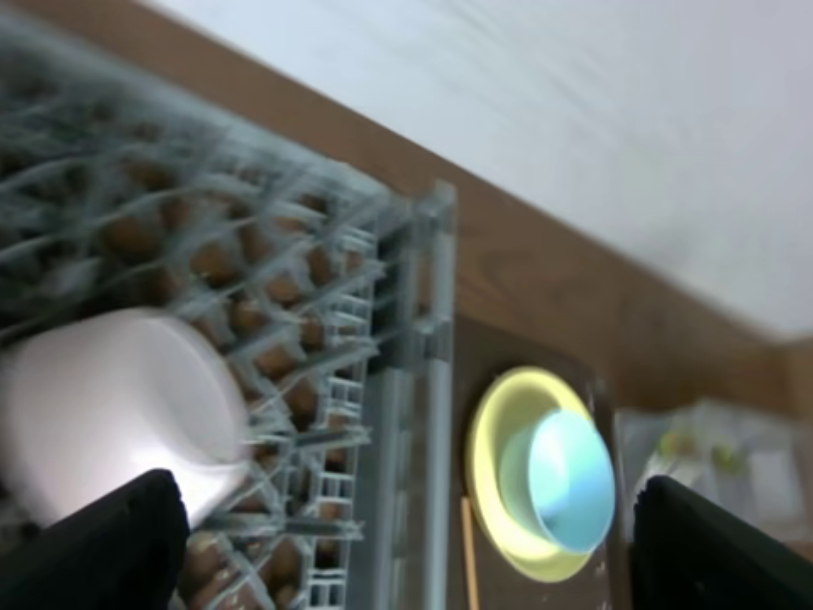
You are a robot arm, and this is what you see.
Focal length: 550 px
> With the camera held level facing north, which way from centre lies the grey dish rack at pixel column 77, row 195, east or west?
west
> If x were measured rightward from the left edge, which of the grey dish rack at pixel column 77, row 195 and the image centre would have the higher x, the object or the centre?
the centre
